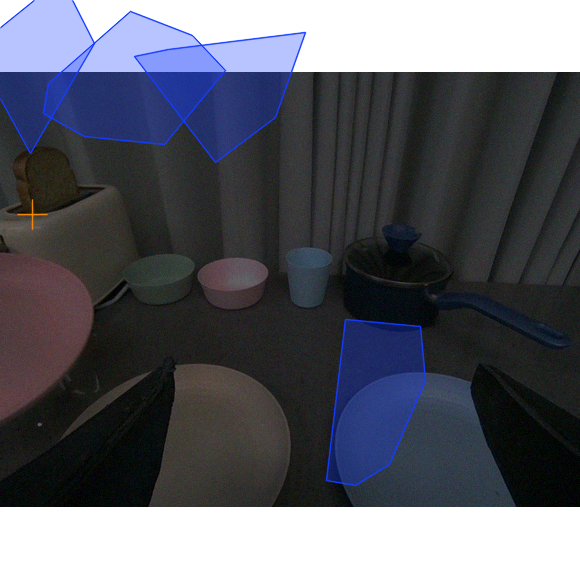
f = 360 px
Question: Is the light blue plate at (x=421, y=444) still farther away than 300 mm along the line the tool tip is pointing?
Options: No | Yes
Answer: No

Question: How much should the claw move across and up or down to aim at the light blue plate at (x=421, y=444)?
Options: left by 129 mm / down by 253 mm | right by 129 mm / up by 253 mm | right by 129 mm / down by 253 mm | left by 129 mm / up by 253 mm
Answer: right by 129 mm / down by 253 mm

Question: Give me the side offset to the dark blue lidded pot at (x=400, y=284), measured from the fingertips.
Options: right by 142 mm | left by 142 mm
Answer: right by 142 mm

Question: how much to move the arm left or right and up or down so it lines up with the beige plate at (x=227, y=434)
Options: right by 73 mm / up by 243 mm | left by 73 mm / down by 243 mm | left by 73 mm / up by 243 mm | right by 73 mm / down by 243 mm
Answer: left by 73 mm / down by 243 mm

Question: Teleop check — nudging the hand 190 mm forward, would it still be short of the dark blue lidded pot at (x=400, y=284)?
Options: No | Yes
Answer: Yes

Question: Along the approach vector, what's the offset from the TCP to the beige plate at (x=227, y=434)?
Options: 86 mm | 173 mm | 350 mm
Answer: 173 mm

